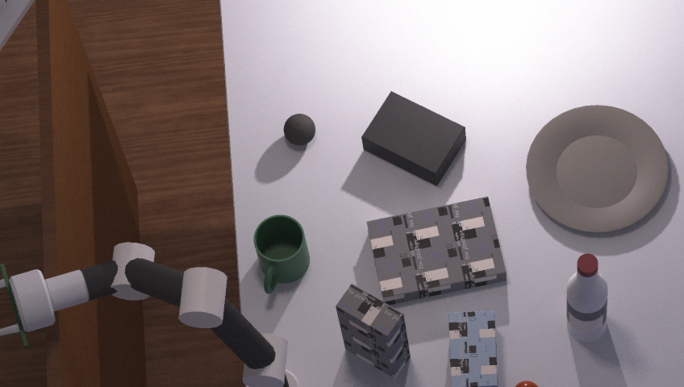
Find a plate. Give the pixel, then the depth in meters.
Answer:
(597,168), 3.774 meters

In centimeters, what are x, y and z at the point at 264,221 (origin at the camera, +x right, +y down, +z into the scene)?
(-11.9, 4.2, 369.3)

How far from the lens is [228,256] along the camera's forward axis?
4543 mm

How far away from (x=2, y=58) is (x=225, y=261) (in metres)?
0.640

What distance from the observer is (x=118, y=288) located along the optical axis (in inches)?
136.85

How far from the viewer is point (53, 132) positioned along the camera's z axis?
12.089 ft

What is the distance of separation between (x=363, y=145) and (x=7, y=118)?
113.2 centimetres

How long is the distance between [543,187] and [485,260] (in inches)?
6.28

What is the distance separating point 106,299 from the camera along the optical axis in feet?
13.307

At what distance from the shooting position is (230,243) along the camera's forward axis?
179.33 inches

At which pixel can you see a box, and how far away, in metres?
[373, 330], 3.519 metres

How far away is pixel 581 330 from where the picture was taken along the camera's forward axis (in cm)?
361.6

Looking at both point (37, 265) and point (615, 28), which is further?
point (37, 265)

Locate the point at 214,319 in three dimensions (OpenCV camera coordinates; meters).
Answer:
(-0.173, 0.172, 3.295)

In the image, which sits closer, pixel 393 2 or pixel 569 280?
pixel 569 280

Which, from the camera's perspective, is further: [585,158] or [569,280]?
[585,158]

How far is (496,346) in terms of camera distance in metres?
3.666

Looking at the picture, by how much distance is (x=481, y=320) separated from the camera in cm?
361.3

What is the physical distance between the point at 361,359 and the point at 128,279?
16.50 inches
